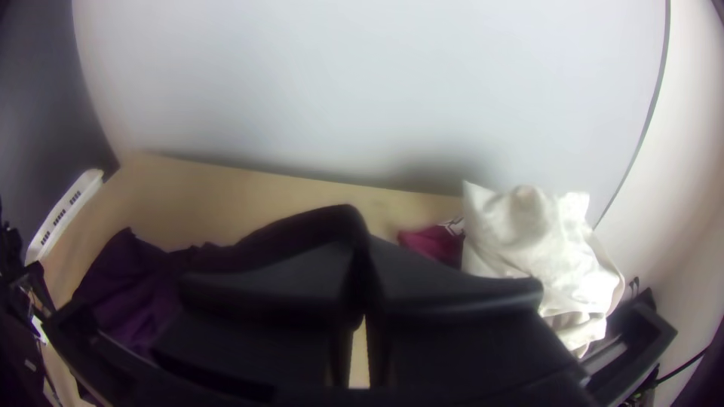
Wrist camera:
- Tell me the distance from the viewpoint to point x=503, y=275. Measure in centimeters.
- Approximately 23.7 cm.
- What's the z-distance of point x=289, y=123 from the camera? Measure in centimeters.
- About 58.6 cm from the camera.
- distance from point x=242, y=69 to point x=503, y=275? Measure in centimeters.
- approx 62.5 cm
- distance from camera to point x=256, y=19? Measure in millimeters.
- 435 mm from the camera.
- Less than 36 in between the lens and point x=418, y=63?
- yes
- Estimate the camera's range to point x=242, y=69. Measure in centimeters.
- Roughly 52.0 cm.
